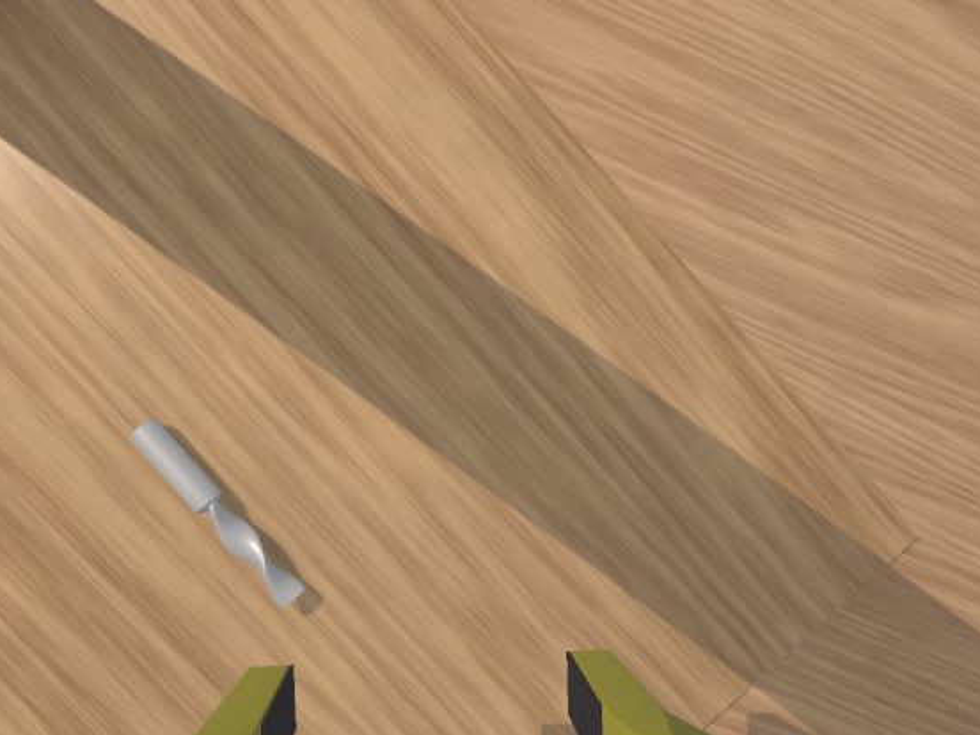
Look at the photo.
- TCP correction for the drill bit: left: 7.4 cm, up: 3.3 cm
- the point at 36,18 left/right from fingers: left: 13.2 cm
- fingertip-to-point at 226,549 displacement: left: 7.2 cm, up: 1.4 cm, forward: 8.1 cm
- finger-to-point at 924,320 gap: 21.7 cm
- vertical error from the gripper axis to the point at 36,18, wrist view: up: 19.5 cm
